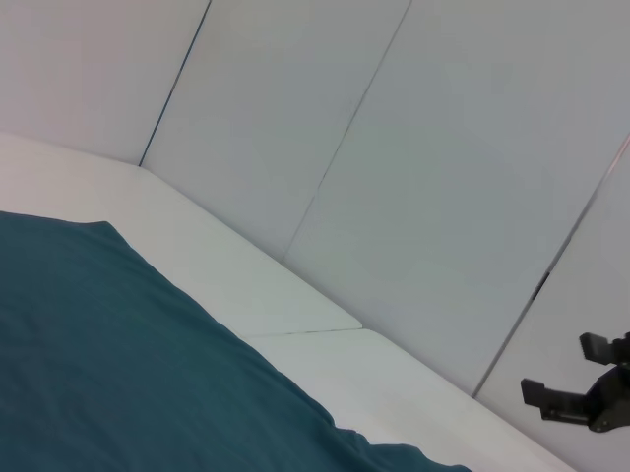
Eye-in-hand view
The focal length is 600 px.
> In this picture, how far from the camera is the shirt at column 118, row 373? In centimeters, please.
Around 47.4 centimeters.
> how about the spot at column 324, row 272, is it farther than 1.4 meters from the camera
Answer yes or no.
no
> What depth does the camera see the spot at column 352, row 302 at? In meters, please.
That's 0.963 meters.
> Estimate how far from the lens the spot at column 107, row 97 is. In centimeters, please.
It's 107.8 centimeters away.
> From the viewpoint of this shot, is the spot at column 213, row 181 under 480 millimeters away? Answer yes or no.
no
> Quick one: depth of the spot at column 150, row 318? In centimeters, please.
I'd say 59.1 centimeters.
